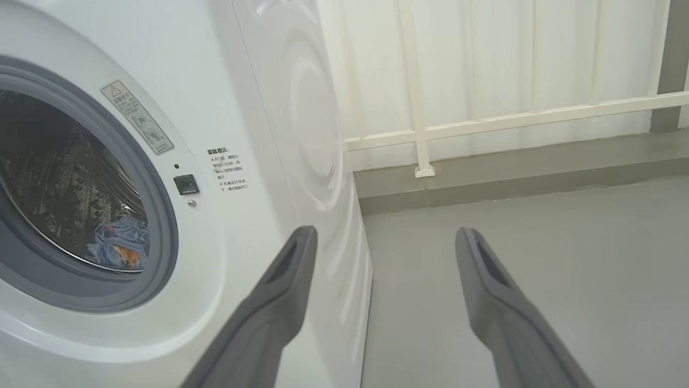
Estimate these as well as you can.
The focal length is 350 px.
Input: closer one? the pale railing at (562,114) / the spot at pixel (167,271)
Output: The nearer one is the spot at pixel (167,271).
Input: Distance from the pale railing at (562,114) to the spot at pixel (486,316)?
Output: They're about 137.0 centimetres apart.
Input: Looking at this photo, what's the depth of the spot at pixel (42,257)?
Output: Its depth is about 55.9 centimetres.
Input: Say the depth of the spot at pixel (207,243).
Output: Somewhere near 43.7 centimetres.
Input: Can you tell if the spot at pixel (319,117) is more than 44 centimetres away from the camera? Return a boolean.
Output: true
